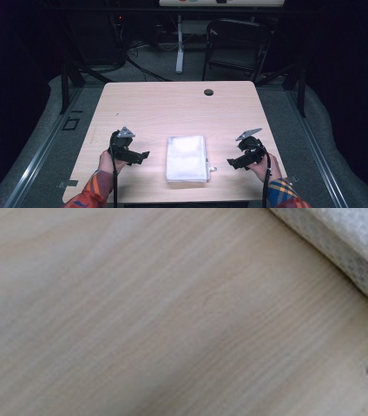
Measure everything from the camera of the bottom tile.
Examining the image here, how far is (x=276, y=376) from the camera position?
7.02 inches

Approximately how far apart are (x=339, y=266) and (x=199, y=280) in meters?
0.064

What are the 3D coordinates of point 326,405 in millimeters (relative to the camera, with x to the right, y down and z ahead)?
(57, 38, 178)

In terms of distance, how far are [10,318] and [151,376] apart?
6.2cm

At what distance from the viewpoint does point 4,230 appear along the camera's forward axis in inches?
7.03

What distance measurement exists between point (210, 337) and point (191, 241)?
0.046 meters

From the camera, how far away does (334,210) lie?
18.8 centimetres

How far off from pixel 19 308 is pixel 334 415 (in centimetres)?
13.5

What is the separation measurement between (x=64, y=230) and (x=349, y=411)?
0.469 ft

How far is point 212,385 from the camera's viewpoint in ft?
0.564

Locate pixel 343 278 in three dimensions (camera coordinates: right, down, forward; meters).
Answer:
(0.072, -0.016, 0.200)

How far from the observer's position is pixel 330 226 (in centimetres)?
18.9

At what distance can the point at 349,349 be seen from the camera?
0.617 ft

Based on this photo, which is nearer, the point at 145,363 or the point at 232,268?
the point at 145,363

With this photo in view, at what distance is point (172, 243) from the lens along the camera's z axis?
19.1 centimetres

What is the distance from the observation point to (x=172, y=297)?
0.182 metres

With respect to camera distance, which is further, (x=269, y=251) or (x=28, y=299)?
(x=269, y=251)

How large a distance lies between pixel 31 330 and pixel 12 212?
5.7 centimetres

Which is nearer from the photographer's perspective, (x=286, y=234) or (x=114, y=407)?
(x=114, y=407)

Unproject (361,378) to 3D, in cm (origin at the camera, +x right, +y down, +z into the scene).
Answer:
(7.3, 2.7, 18.4)

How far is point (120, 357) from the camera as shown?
16.9cm
